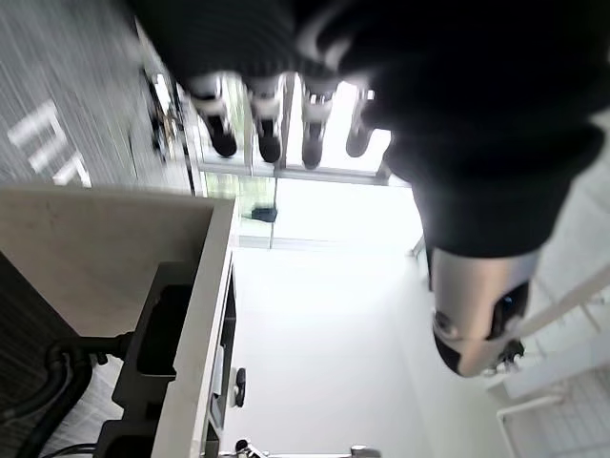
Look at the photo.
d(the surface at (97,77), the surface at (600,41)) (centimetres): 148.8
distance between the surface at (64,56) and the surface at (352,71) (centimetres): 128.5
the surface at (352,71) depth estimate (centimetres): 8.1
